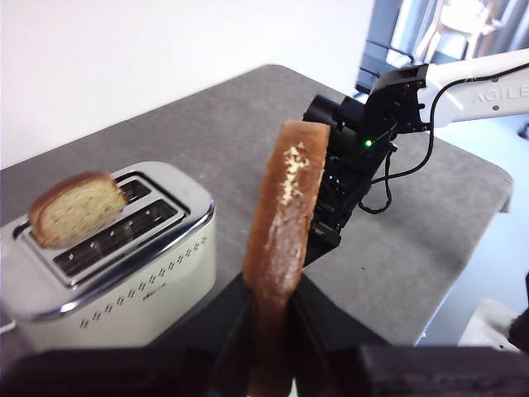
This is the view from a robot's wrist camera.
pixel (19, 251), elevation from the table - 17.8 centimeters
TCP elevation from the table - 40.9 centimeters
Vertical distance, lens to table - 51.9 centimeters
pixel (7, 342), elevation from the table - 0.0 centimeters
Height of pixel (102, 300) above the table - 16.3 centimeters
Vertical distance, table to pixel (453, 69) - 35.9 centimeters
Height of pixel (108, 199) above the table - 19.2 centimeters
